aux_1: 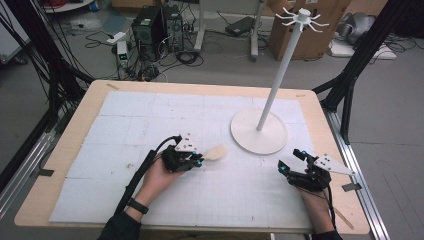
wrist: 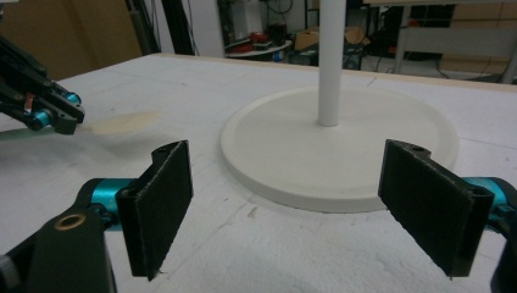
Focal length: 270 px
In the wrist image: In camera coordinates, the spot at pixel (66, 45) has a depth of 5 ft.
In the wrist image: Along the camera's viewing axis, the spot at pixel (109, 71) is 2 ft out.
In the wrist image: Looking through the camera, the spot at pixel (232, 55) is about 9 ft away.
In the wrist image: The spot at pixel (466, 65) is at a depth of 7 ft.
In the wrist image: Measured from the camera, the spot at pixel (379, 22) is 9 ft away.
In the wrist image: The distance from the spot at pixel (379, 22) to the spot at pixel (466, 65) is 3 ft.
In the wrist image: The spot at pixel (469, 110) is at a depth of 1 ft.
